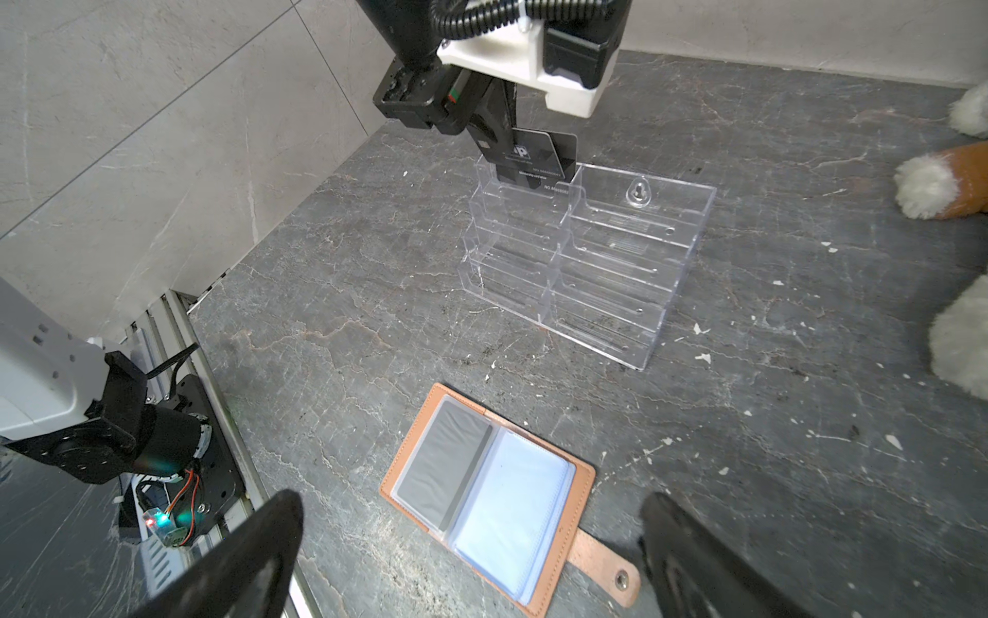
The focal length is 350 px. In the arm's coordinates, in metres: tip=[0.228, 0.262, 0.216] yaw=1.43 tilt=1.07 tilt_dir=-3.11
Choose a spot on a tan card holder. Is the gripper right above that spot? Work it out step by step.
Tan card holder: at (574, 546)
Spot straight below the gripper: (549, 532)
Offset right in the picture ≈ 0.016 m
Offset up in the picture ≈ -0.008 m
Picture right, in the arm's axes = (cos(yaw), sin(yaw)) = (cos(1.43), sin(1.43)) = (0.140, 0.990)
Picture up, in the arm's axes = (-sin(yaw), cos(yaw)) = (-0.990, 0.140)
Move = offset right × picture right + offset up × picture up = 0.016 × (0.140, 0.990) + (-0.008) × (-0.990, 0.140) = (0.010, 0.015) m
Goal = tip + move = (0.228, 0.262) + (0.010, 0.015) = (0.238, 0.277) m
Length of the move = √(0.010² + 0.015²) = 0.018 m
Lined up (within 0.02 m)? 0.018 < 0.02, so yes
